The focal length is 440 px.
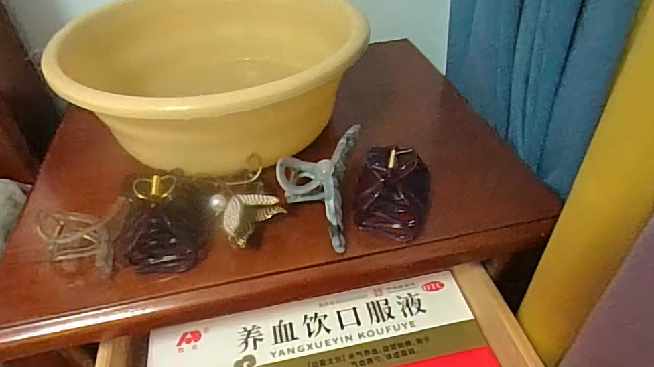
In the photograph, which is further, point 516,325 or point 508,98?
point 508,98

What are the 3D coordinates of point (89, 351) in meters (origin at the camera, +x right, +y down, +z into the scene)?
(-0.214, 0.151, 0.396)

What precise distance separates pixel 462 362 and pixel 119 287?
31.2cm

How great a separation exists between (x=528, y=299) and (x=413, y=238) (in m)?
0.132

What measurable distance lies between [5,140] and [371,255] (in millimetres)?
468

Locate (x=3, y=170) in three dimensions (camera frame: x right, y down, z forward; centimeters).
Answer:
(-40.3, -1.6, 54.8)

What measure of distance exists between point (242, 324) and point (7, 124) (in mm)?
368

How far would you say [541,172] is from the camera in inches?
17.35

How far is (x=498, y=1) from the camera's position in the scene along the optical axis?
43.2 cm

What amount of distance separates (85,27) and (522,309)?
531mm

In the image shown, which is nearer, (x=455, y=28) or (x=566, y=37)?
(x=566, y=37)

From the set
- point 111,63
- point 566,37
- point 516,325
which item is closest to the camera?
point 566,37

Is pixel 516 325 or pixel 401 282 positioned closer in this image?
pixel 516 325

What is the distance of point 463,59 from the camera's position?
0.534m

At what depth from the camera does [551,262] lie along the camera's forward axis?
0.350 m

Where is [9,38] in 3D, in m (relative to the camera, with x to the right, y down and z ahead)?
(-0.379, -0.173, 0.527)

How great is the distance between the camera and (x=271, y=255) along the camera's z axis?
38.5 centimetres

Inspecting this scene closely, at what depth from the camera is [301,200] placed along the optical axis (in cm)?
39.5

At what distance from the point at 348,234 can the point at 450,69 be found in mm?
313

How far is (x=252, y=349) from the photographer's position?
1.437ft

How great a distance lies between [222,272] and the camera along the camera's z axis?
0.379 metres

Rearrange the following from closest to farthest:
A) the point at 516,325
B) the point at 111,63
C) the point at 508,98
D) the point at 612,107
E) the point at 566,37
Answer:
the point at 612,107, the point at 566,37, the point at 516,325, the point at 508,98, the point at 111,63

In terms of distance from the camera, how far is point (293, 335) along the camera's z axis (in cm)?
44.8
